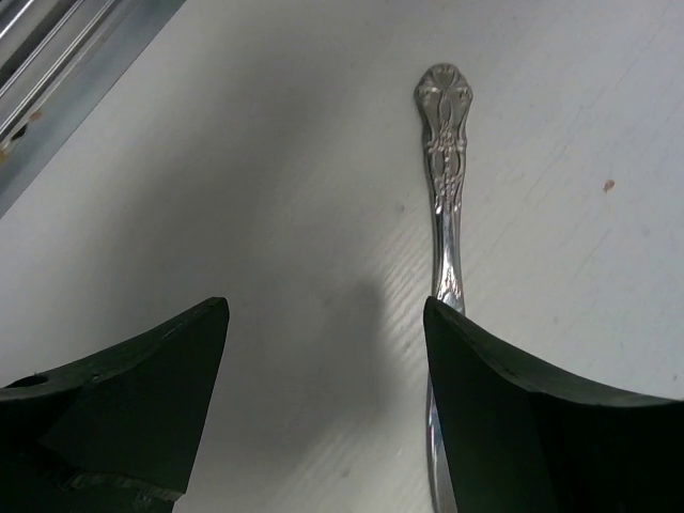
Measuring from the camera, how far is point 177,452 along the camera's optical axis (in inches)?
4.23

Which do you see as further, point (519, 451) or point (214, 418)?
point (214, 418)

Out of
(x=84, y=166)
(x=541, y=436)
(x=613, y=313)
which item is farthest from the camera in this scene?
(x=613, y=313)

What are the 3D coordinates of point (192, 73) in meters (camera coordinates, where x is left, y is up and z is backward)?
(0.066, 0.084, -0.184)

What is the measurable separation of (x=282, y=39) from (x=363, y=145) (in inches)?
2.37

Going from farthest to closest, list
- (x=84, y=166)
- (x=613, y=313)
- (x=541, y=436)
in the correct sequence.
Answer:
(x=613, y=313) > (x=84, y=166) > (x=541, y=436)

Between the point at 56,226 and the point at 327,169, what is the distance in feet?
0.395

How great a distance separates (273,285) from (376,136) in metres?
0.083

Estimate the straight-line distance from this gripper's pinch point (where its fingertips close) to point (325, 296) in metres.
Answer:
0.040

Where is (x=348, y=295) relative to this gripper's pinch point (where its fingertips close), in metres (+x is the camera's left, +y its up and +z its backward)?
(-0.009, 0.002, -0.041)

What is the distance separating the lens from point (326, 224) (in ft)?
0.622

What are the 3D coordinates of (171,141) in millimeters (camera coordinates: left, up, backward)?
(75, 53, -183)

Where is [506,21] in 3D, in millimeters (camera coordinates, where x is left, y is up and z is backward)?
(-78, 114, -197)

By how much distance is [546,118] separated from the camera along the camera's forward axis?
0.199 metres

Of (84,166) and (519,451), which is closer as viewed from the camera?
(519,451)

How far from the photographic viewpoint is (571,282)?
200 mm

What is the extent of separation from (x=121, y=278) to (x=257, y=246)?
6.0 cm

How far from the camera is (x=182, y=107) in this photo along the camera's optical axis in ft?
0.601

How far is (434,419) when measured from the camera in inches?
7.65

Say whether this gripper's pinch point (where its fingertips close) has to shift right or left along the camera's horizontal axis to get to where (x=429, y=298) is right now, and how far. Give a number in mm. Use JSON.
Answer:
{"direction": "right", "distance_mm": 40}

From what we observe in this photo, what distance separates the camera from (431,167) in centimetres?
19.2

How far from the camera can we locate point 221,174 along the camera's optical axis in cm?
18.5

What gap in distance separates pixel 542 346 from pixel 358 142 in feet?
0.426

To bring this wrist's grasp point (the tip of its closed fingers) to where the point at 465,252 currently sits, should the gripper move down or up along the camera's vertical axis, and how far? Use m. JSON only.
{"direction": "up", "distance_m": 0.021}

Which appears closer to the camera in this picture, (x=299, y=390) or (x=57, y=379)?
(x=57, y=379)

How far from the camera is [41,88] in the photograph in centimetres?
17.8

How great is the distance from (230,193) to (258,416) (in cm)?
10.0
